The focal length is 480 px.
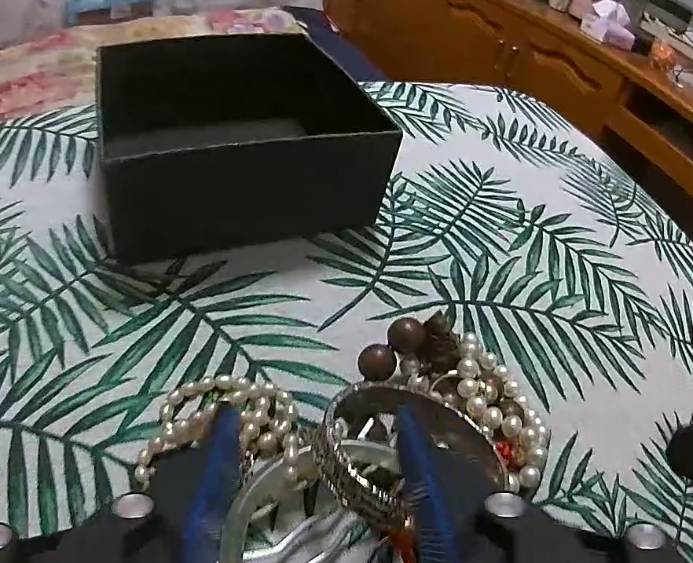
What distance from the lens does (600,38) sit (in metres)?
1.083

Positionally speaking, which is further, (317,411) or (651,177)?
(651,177)

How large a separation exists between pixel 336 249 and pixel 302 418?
0.295ft

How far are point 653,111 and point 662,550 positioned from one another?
4.451ft

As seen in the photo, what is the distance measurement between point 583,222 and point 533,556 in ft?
0.920

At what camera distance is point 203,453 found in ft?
0.311

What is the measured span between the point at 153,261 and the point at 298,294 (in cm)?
6.5

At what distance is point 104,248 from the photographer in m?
0.199

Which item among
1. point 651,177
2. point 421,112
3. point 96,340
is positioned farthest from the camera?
point 651,177

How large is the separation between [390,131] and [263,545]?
0.550 feet

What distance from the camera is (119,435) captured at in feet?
0.478

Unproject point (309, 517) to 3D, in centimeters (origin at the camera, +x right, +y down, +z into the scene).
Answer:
(-1.1, 7.6, 14.2)

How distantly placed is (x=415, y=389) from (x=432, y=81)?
5.454 ft

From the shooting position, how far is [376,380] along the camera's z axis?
16.6 cm

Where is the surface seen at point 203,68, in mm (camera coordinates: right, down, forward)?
(-83, -127, 257)

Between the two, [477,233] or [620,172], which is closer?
[477,233]

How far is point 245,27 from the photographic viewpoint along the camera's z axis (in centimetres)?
121.9

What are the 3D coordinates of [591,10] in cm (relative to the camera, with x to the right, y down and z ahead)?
(71.5, -78.2, 110.7)

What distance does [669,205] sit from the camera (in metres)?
1.055

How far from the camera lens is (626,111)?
104.2cm

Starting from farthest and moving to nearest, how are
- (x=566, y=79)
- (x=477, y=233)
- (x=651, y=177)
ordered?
(x=566, y=79) → (x=651, y=177) → (x=477, y=233)

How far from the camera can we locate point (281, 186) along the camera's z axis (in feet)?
0.647
